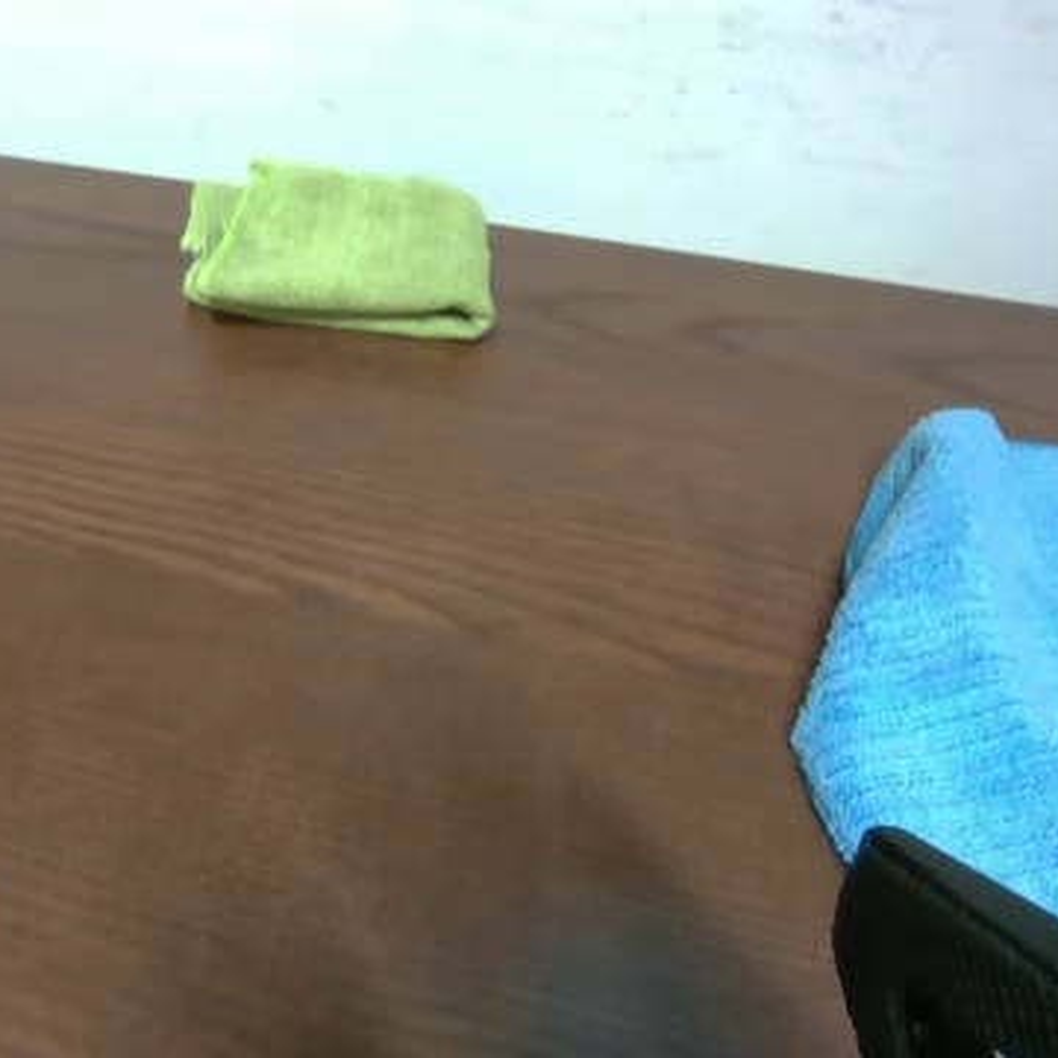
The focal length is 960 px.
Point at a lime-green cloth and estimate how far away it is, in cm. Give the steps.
Position in the image: (333, 248)
Opposite edges: (187, 232), (488, 264)
Size in pixels = √((488 − 187)² + (264 − 232)²) = 303 px
Actual size ≈ 15.7 cm
Depth = focal length × actual size / size in pixels = 960 × 15.7 / 303 = 49.7 cm
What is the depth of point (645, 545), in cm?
36.4
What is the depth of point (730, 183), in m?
0.590
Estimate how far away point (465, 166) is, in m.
0.618
